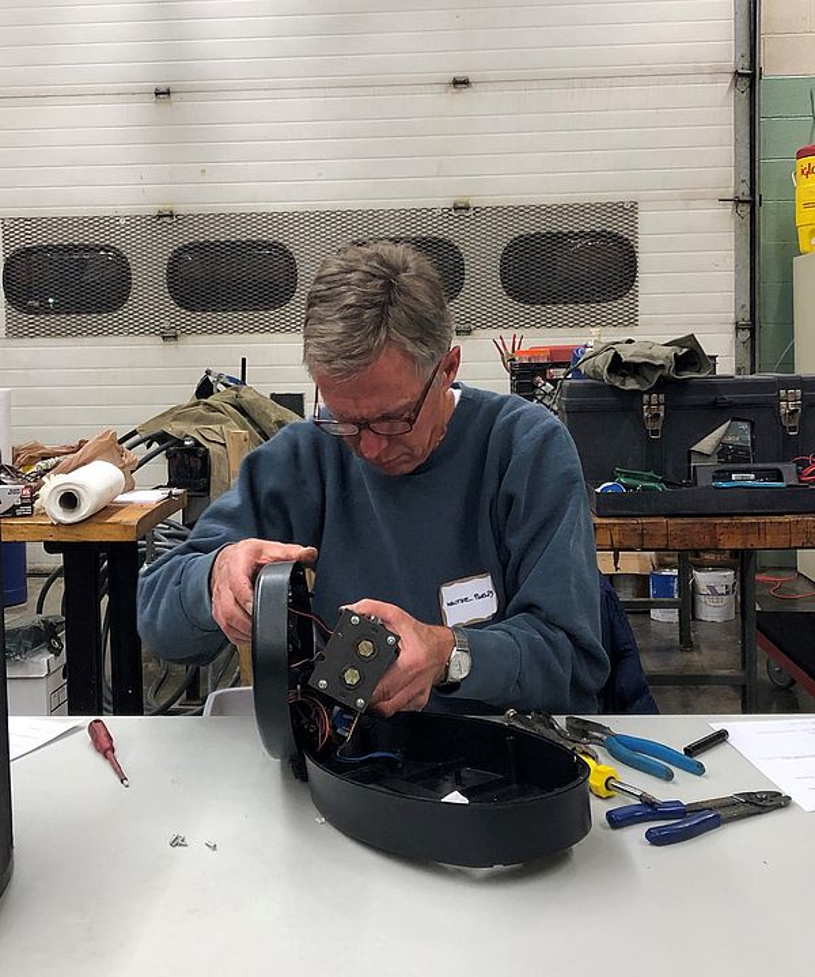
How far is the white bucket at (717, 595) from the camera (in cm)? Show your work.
Edges: (714, 568), (714, 623)
True span across the line of sight ≈ 23.3 cm
Span in the image = 623 − 568 = 55 px
Focal length ≈ 970 px
Distance = focal length × true span / span in the image = 970 × 23.3 / 55 = 410.9 cm
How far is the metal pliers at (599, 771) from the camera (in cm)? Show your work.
Edges: (507, 713), (660, 803)
True span across the line of sight ≈ 19.2 cm
Span in the image = √((660 − 507)² + (803 − 713)²) = 178 px
Distance = focal length × true span / span in the image = 970 × 19.2 / 178 = 104.6 cm
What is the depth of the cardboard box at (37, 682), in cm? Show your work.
Edges: (42, 649), (42, 716)
True span across the line of sight ≈ 18.5 cm
Span in the image = 716 − 649 = 67 px
Distance = focal length × true span / span in the image = 970 × 18.5 / 67 = 267.8 cm
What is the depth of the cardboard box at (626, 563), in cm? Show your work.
Edges: (597, 562), (656, 563)
True span across the line of sight ≈ 25.2 cm
Span in the image = √((656 − 597)² + (563 − 562)²) = 59 px
Distance = focal length × true span / span in the image = 970 × 25.2 / 59 = 414.3 cm
